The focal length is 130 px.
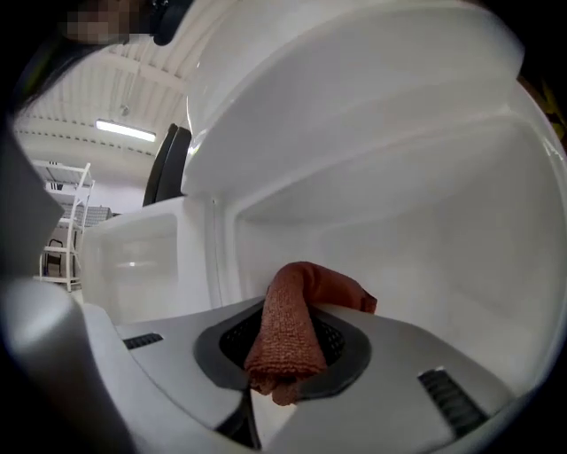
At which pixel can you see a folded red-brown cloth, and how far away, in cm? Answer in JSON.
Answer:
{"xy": [286, 333], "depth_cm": 5.5}

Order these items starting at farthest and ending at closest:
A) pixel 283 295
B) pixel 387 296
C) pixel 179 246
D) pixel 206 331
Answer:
pixel 387 296, pixel 179 246, pixel 283 295, pixel 206 331

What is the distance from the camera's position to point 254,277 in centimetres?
12.2

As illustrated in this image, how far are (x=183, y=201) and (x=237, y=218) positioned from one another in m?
0.062

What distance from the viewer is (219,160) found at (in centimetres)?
8.2

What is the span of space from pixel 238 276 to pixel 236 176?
8.2 cm

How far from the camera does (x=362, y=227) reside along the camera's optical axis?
0.619 ft

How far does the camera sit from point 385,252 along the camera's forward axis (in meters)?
0.170

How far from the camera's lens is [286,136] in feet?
0.221

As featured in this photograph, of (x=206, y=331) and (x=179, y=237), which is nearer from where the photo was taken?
(x=206, y=331)

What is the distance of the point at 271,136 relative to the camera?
6.8 centimetres

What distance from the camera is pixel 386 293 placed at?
6.38 inches

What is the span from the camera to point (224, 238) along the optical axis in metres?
0.114

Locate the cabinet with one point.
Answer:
(426, 248)

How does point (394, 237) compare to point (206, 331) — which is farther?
point (394, 237)

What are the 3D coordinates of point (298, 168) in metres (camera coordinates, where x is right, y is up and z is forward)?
(0.008, 0.037, 0.080)

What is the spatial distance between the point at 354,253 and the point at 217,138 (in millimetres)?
219

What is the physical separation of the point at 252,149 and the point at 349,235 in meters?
0.185

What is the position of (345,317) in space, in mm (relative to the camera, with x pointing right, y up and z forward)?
(35, -52, 64)
